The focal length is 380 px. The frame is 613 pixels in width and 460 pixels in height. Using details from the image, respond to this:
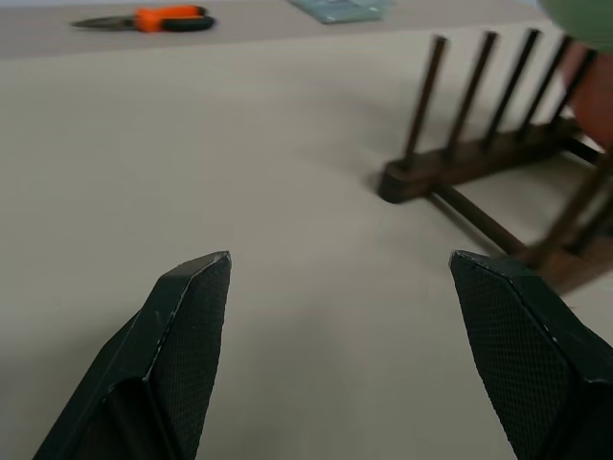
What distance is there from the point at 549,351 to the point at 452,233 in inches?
6.83

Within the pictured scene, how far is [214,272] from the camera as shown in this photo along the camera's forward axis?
0.090m

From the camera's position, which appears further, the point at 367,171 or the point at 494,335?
the point at 367,171

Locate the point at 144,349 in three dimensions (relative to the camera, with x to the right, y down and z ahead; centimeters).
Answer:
(-2.7, 1.9, 6.2)

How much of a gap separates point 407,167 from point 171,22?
1.248 ft

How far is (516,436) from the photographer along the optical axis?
2.81 inches

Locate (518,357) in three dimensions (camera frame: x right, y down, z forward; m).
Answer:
(0.040, 0.024, 0.071)

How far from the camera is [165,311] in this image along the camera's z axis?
6.8cm

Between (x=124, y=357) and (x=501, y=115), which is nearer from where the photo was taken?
(x=124, y=357)

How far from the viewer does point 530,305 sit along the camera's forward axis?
6.9 centimetres

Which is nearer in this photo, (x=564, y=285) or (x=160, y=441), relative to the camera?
(x=160, y=441)

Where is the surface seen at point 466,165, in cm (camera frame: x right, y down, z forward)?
(11.0, -4.5, 25.9)

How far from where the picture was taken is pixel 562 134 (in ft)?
0.977

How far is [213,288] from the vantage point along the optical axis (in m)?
0.089

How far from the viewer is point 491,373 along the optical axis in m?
0.081

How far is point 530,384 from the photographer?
0.068 meters

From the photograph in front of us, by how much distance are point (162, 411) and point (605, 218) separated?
0.210 m

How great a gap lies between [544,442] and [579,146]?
1.033 feet

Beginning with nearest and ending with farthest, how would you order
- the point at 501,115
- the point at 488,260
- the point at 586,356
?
1. the point at 586,356
2. the point at 488,260
3. the point at 501,115

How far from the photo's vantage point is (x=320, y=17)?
550 millimetres

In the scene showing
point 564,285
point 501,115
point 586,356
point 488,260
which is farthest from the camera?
point 501,115

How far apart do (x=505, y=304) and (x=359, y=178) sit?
7.56 inches

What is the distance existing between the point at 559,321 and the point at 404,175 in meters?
0.181
